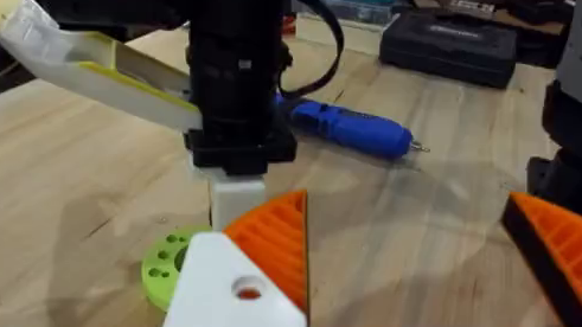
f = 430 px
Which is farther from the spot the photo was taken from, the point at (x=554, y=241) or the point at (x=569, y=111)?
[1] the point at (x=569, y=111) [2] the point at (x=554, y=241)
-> 1
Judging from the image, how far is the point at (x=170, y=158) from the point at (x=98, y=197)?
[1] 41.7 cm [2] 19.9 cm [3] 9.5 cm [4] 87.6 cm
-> 3
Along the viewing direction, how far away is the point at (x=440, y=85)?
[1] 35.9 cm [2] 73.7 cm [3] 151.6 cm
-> 2
